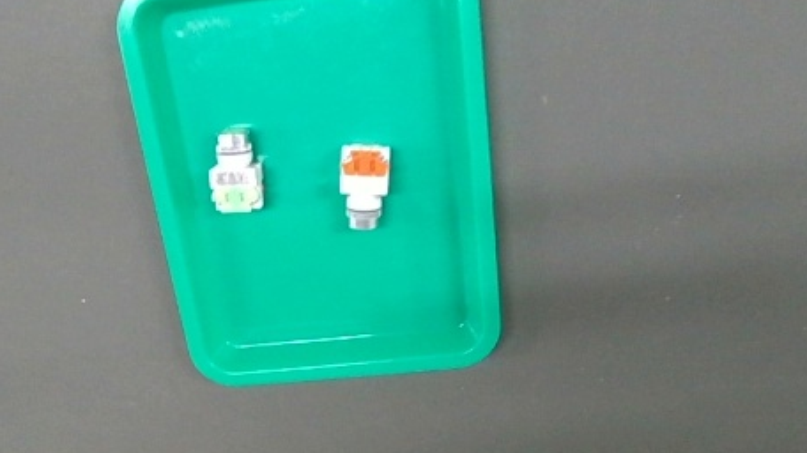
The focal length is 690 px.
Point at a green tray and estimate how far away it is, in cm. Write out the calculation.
Position in the image: (319, 52)
Edge pixels: (154, 196), (488, 144)
Size in the image = √((488 − 154)² + (196 − 144)²) = 338 px
Physical size ≈ 26.3 cm
Depth = focal length × physical size ÷ size in the image = 690 × 26.3 ÷ 338 = 53.7 cm
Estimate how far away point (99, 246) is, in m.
0.598
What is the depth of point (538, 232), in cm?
56.0
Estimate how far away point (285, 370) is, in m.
0.594
